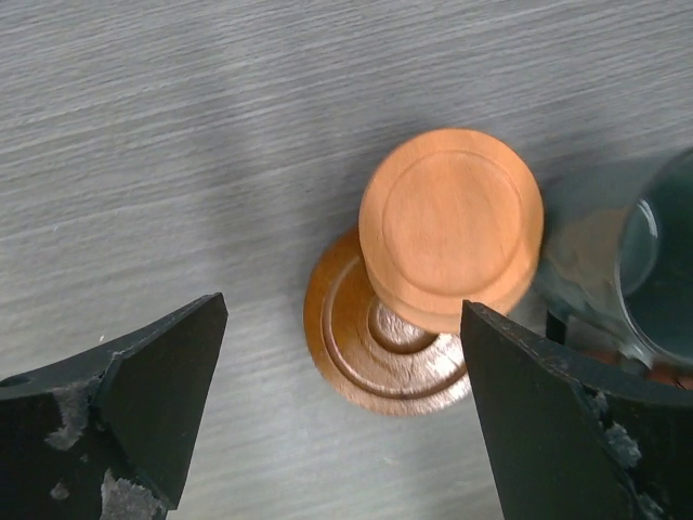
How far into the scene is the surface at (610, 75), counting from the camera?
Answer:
Roughly 23.9 centimetres from the viewpoint.
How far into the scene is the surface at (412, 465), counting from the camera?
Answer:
Roughly 25.7 centimetres from the viewpoint.
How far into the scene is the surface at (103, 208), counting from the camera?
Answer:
Roughly 22.8 centimetres from the viewpoint.
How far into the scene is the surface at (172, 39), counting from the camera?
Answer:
Roughly 22.2 centimetres from the viewpoint.
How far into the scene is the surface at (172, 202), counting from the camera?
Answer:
Roughly 23.0 centimetres from the viewpoint.
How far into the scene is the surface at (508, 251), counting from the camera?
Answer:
Roughly 20.2 centimetres from the viewpoint.
